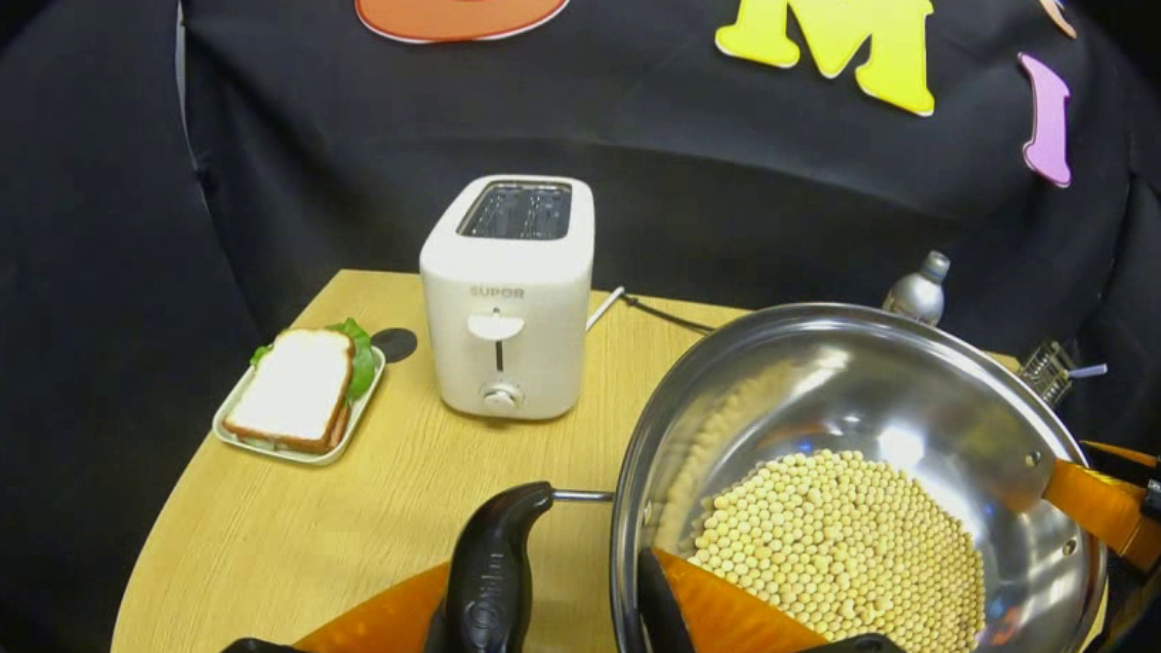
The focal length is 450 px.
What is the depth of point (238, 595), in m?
0.22
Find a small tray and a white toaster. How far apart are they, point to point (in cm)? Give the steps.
Small tray: at (232, 438), depth: about 30.7 cm
White toaster: at (507, 298), depth: about 28.2 cm
Difference in the image plane: about 27.6 cm
Depth difference = 30.7 - 28.2 = 2.5 cm
Straight-line distance = sqrt(difference in the image plane^2 + depth difference^2) = sqrt(27.6^2 + 2.5^2) = 27.7 cm
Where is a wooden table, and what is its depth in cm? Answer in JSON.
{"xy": [305, 547], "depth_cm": 25.8}
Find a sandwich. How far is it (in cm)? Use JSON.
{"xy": [298, 390], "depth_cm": 32.2}
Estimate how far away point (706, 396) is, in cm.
18.6
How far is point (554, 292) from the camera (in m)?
0.28
